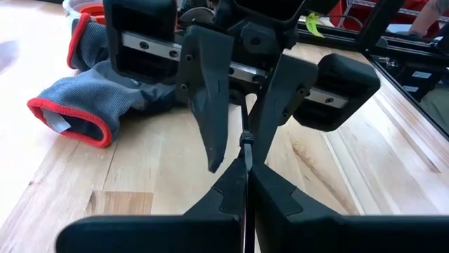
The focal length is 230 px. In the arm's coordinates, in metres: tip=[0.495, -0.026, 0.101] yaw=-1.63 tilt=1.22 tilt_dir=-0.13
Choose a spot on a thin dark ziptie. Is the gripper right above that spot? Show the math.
Thin dark ziptie: pixel (245, 143)
Going straight down, the gripper lands at: (217, 247)
Offset right in the image ≈ 0.001 m
Offset up in the image ≈ 0.020 m
Image right, in the arm's axes = (cos(yaw), sin(yaw)) = (cos(-1.63), sin(-1.63)) = (-0.059, -0.998)
Image up, in the arm's axes = (-sin(yaw), cos(yaw)) = (0.998, -0.059)
Move = offset right × image right + offset up × image up = 0.001 × (-0.059, -0.998) + 0.020 × (0.998, -0.059) = (0.020, -0.002) m
Goal = tip + move = (0.495, -0.026) + (0.020, -0.002) = (0.515, -0.028) m
Distance to move = √(0.020² + (-0.002)²) = 0.02010 m
Lined up (within 0.02 m)? 0.02010 ≥ 0.02, so no
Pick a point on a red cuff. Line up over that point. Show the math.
Red cuff: pixel (76, 112)
Going straight down, the gripper lands at: (217, 247)
Offset right in the image ≈ -0.127 m
Offset up in the image ≈ 0.078 m
Image right, in the arm's axes = (cos(yaw), sin(yaw)) = (cos(-1.63), sin(-1.63)) = (-0.059, -0.998)
Image up, in the arm's axes = (-sin(yaw), cos(yaw)) = (0.998, -0.059)
Move = offset right × image right + offset up × image up = -0.127 × (-0.059, -0.998) + 0.078 × (0.998, -0.059) = (0.085, 0.122) m
Goal = tip + move = (0.495, -0.026) + (0.085, 0.122) = (0.580, 0.096) m
Distance to move = √(0.085² + 0.122²) = 0.149 m
Lined up to begin with (within 0.02 m)? 0.149 ≥ 0.02, so no
